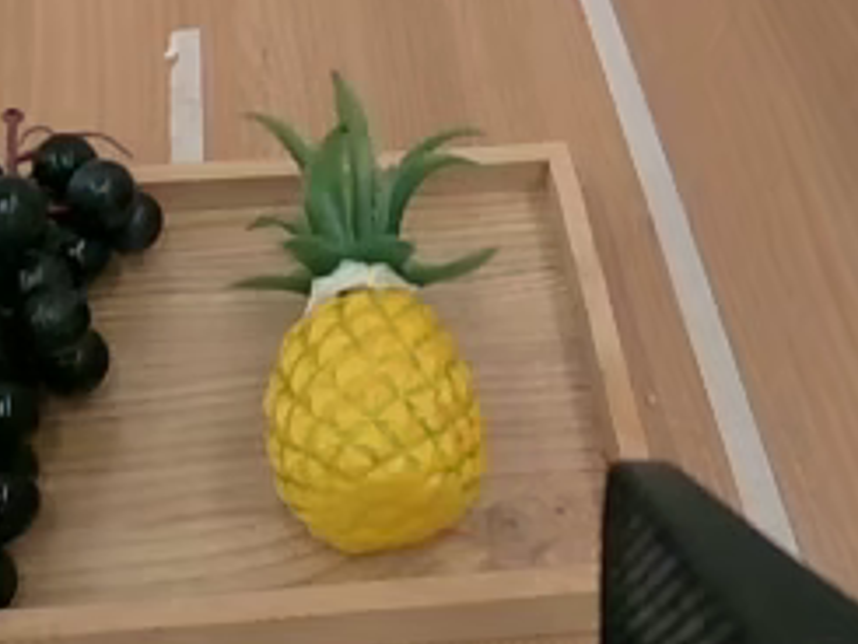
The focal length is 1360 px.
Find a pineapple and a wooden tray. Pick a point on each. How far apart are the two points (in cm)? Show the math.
Pineapple: pixel (372, 390), depth ≈ 34.2 cm
Wooden tray: pixel (162, 558), depth ≈ 37.1 cm
Difference in the image plane ≈ 7.7 cm
Depth difference = 37.1 - 34.2 = 2.9 cm
Total distance = √(difference in the image plane² + depth difference²) = √(7.7² + 2.9²) = 8.2 cm
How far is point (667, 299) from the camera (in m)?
0.443
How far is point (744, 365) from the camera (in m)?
0.426
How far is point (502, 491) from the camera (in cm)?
38.6
